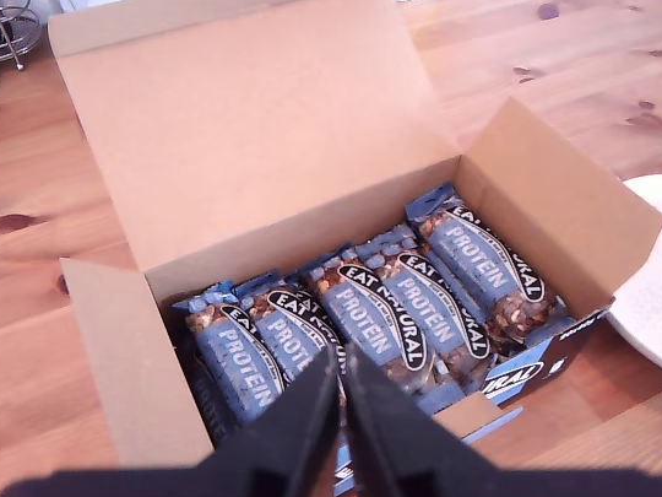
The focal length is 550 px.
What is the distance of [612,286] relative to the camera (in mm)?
299

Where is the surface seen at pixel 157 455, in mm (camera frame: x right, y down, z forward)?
(-75, 89, 239)

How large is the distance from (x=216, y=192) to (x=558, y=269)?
0.678 feet

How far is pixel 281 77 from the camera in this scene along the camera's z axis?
1.139ft

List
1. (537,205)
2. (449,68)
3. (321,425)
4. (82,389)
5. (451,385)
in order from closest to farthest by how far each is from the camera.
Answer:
(321,425), (451,385), (537,205), (82,389), (449,68)

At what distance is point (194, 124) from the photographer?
0.333m

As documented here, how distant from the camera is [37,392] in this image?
1.206 ft

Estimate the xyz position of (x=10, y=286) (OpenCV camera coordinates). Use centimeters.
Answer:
(-24.3, 2.9, 42.0)

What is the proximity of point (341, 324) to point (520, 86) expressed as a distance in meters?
0.349

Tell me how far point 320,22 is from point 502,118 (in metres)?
0.132

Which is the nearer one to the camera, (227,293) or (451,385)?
(451,385)

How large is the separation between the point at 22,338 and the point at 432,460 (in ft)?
1.282

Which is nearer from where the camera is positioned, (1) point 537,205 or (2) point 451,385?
(2) point 451,385

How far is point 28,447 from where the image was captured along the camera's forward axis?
346 mm

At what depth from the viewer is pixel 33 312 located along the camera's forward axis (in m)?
0.405

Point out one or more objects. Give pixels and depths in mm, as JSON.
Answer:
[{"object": "bars", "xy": [395, 309], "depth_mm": 328}]

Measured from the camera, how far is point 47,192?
1.572 feet

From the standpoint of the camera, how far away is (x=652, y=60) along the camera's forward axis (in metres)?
0.565
